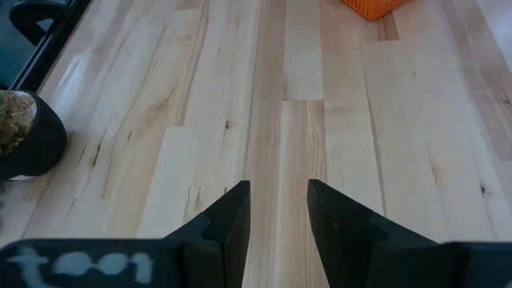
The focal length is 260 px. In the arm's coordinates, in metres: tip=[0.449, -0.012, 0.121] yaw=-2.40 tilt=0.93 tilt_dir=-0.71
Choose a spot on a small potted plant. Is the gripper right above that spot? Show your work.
Small potted plant: pixel (33, 131)
Where the gripper would land: (296, 250)
Gap right in the picture ~ -0.250 m
Gap up in the picture ~ 0.110 m
Picture right, in the arm's axes = (cos(yaw), sin(yaw)) = (cos(-2.40), sin(-2.40)) = (-0.737, -0.675)
Picture up, in the arm's axes = (-sin(yaw), cos(yaw)) = (0.675, -0.737)
Move = gap right * picture right + gap up * picture up = -0.250 * (-0.737, -0.675) + 0.110 * (0.675, -0.737) = (0.259, 0.088) m
Goal = tip + move = (0.449, -0.012) + (0.259, 0.088) = (0.708, 0.076) m
Distance to move = sqrt(0.259**2 + 0.088**2) = 0.274 m
Lined up (within 0.02 m)? 0.274 >= 0.02, so no
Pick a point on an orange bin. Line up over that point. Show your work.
Orange bin: pixel (370, 12)
Where the gripper would land: (296, 250)
Gap right in the picture ~ 0.110 m
Gap up in the picture ~ 0.252 m
Picture right, in the arm's axes = (cos(yaw), sin(yaw)) = (cos(-2.40), sin(-2.40)) = (-0.737, -0.675)
Picture up, in the arm's axes = (-sin(yaw), cos(yaw)) = (0.675, -0.737)
Move = gap right * picture right + gap up * picture up = 0.110 * (-0.737, -0.675) + 0.252 * (0.675, -0.737) = (0.089, -0.260) m
Goal = tip + move = (0.449, -0.012) + (0.089, -0.260) = (0.538, -0.272) m
Distance to move = sqrt(0.089**2 + (-0.260)**2) = 0.275 m
Lined up before moving (within 0.02 m)? 0.275 >= 0.02, so no
